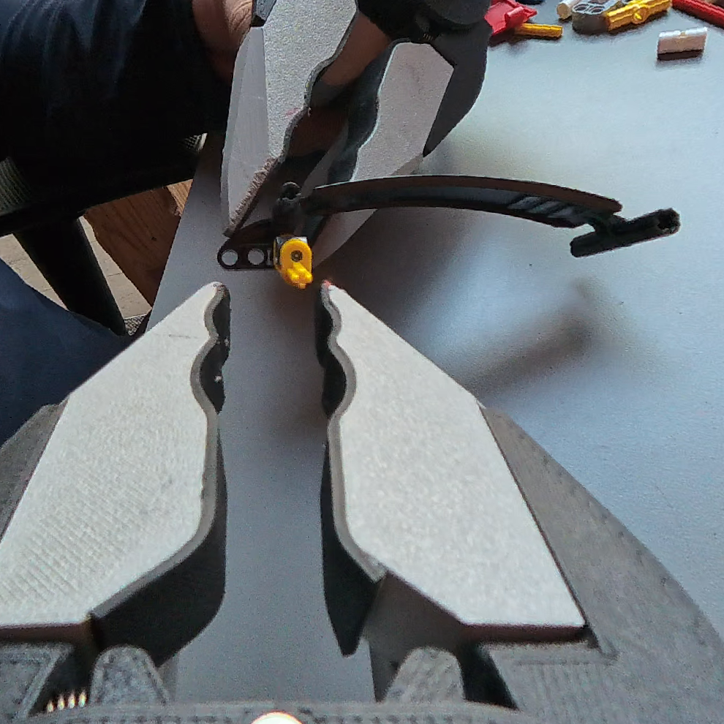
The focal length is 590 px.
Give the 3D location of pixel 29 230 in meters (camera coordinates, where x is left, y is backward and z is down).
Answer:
(0.255, -0.409, -0.100)

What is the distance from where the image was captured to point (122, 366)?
99 millimetres

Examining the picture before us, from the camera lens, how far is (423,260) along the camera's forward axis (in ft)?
0.757

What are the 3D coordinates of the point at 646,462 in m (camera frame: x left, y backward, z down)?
(-0.072, -0.169, 0.026)

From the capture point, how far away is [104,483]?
0.251 feet

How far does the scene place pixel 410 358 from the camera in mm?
110

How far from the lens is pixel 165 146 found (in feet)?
1.110

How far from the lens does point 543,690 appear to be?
0.205ft

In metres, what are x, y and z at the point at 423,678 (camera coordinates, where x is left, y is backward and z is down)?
(-0.005, -0.061, 0.031)

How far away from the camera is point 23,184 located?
383 millimetres

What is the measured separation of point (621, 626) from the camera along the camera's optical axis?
7.0cm

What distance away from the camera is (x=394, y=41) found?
226 mm
